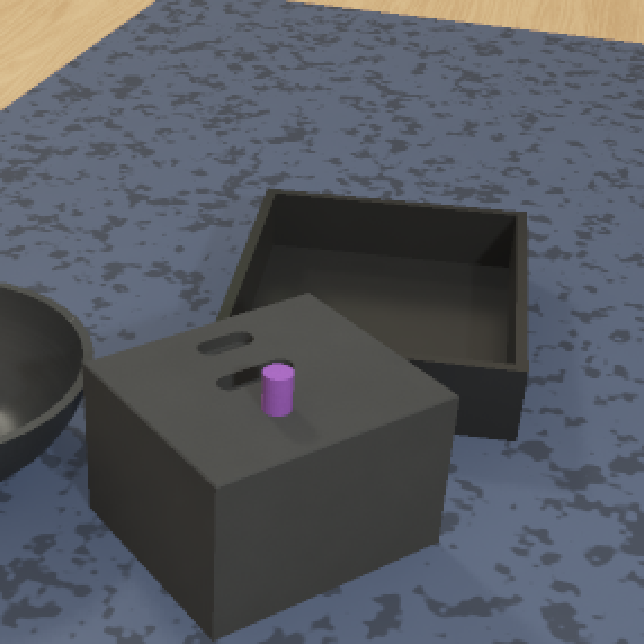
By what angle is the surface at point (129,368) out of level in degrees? 0
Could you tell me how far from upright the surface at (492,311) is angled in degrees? 90
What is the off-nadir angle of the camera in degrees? 61
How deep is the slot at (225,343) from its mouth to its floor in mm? 3
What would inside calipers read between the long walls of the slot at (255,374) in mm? 7
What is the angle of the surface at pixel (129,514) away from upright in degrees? 0
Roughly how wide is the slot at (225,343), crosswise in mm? 7
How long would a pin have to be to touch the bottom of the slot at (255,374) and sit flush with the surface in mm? 4
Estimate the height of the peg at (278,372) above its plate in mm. 10
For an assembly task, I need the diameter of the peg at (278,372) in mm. 8
